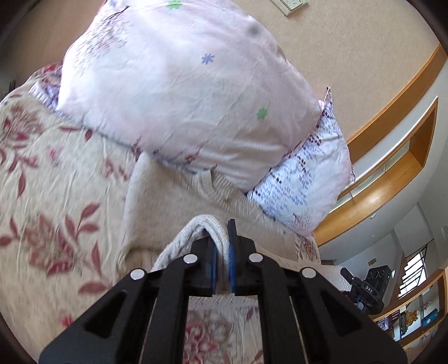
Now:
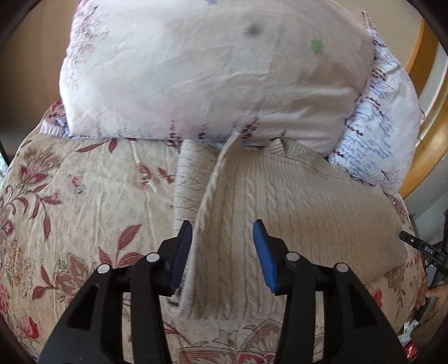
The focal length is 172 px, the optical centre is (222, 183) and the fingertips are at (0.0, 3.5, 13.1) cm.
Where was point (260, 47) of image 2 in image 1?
[219, 106]
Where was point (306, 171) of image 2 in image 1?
[225, 199]
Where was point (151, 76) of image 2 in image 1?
[140, 99]
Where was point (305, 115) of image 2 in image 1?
[234, 159]
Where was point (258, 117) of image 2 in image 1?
[199, 152]
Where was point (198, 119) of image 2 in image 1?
[158, 141]
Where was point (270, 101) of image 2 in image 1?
[211, 144]
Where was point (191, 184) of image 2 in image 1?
[141, 186]
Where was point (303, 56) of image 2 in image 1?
[248, 119]
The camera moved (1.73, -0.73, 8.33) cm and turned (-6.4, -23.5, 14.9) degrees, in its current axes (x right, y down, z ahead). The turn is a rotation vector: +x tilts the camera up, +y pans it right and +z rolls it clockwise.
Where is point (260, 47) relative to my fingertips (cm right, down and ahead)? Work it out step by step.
In image 1: (219, 106)
Lens distortion: too large to triangulate
Depth by eye ~ 13.9 cm
Right of the camera ~ 4.1 cm
Down from the camera ~ -14.6 cm
Offset = (right, down, depth) - fingertips = (4.1, -14.6, 13.9) - (0.0, 3.5, 13.1) = (4.1, -18.1, 0.8) cm
Between the fingers? no
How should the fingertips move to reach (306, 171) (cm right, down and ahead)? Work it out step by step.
In image 1: (225, 199)
Lens distortion: small
With the camera's turn undone = (225, 199) rotated by (6.4, 23.5, -14.9) degrees = (301, 169)
Disparity in x = 301 - 306 = -5 px, too small to triangulate
Depth by eye ~ 27.2 cm
Right of the camera ~ 14.4 cm
Down from the camera ~ -2.0 cm
Offset = (right, down, depth) - fingertips = (14.4, -2.0, 27.2) - (0.0, 3.5, 13.1) = (14.4, -5.5, 14.1) cm
Between the fingers? no
